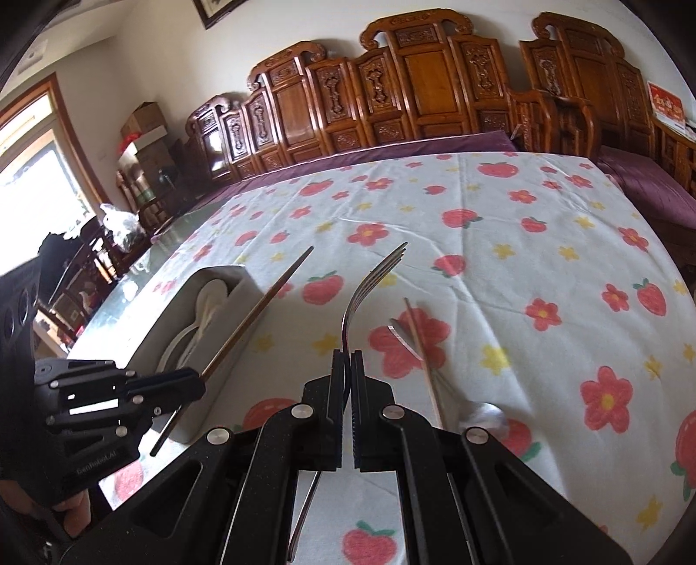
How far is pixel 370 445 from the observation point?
6.9 centimetres

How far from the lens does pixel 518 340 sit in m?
0.181

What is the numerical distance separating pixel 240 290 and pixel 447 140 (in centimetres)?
102.0

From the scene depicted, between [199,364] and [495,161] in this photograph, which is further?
[495,161]

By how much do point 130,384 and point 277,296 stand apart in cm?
21.5

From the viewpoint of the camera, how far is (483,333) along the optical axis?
19.9cm

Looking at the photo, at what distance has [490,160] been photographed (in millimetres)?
427

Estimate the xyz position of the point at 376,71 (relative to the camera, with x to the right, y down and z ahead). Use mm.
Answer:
(138, -1007, 901)

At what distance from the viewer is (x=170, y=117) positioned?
4.716 feet

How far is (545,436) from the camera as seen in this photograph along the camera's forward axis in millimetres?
123

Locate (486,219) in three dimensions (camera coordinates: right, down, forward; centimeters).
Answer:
(18.0, -9.5, 30.1)

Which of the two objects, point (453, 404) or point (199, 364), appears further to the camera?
point (199, 364)

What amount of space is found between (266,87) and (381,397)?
64.02 inches

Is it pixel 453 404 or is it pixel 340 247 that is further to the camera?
pixel 340 247

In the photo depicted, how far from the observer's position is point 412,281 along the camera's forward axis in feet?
0.875

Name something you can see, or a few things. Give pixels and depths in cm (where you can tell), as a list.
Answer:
- metal tray (205, 278): 33.6 cm
- chopstick (261, 304)
- steel fork (370, 278)

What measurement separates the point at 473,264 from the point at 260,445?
0.259 metres

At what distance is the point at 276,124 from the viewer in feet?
4.050
